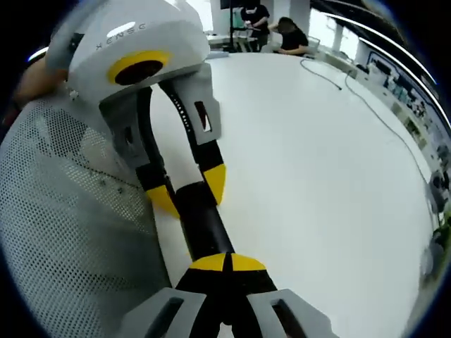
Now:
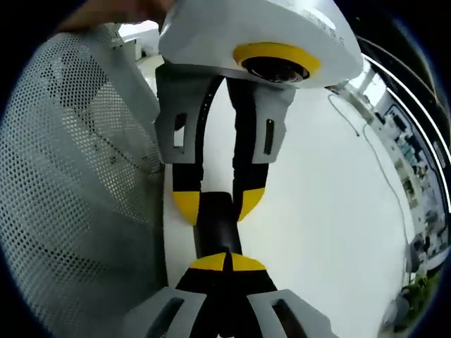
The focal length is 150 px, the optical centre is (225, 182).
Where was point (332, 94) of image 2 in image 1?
[305, 59]
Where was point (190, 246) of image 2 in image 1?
[181, 239]
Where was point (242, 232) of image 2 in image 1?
[228, 213]
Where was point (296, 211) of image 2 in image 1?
[284, 178]
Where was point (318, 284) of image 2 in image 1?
[332, 251]
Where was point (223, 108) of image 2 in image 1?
hidden
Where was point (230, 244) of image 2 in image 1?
[213, 227]
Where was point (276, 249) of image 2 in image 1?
[270, 223]
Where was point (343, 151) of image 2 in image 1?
[328, 107]
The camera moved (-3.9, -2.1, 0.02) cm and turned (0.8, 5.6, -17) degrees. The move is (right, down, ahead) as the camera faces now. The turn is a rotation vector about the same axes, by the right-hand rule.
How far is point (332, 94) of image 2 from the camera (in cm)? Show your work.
In image 1: (305, 59)
Lens distortion: too large to triangulate
Depth by eye ~ 63.1 cm
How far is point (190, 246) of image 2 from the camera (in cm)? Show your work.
In image 1: (181, 239)
Lens distortion: too large to triangulate
Depth by eye ~ 13.2 cm
